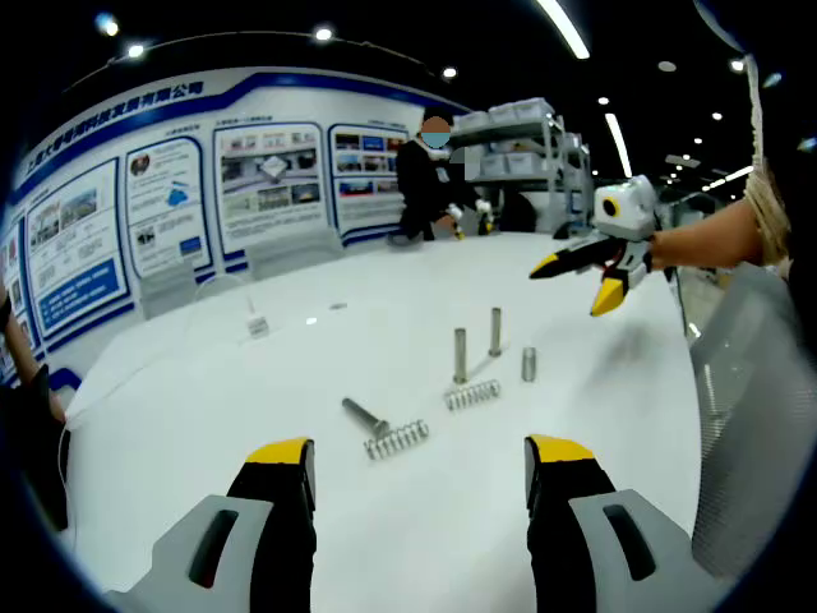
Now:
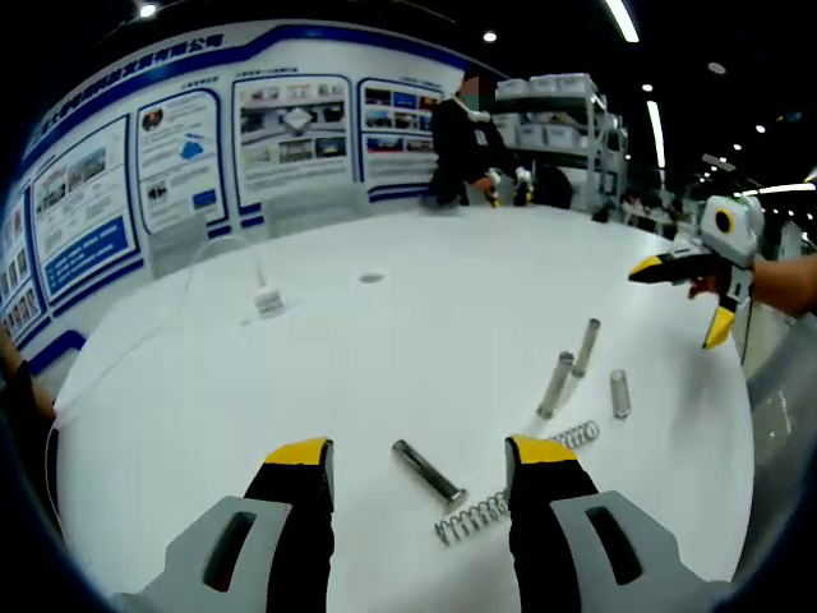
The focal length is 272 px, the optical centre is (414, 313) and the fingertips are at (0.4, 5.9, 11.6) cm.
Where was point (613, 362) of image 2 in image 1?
[531, 344]
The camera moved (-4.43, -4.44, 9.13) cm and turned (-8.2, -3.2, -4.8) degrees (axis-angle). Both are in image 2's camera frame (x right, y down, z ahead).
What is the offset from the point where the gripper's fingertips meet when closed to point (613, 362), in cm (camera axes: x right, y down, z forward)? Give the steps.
In image 1: (531, 344)
Lens distortion: too large to triangulate
Depth by eye ≈ 22.9 cm
Right of the camera ≈ 21.1 cm
Down from the camera ≈ 5.2 cm
Offset = (right, down, depth) - fingertips = (21.1, 5.2, 22.9) - (0.4, 5.9, 11.6) = (20.7, -0.7, 11.3) cm
If I closed now, would that point be between the fingertips? no
